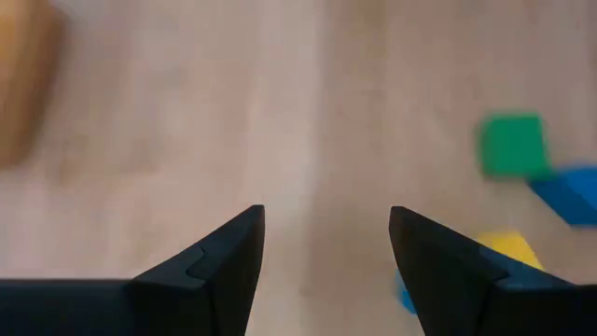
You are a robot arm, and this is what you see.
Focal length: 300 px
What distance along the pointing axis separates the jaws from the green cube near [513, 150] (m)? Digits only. 0.069
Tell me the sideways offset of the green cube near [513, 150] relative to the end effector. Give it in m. right by 0.112
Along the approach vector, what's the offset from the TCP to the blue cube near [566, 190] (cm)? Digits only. 5.8
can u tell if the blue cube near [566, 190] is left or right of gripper right
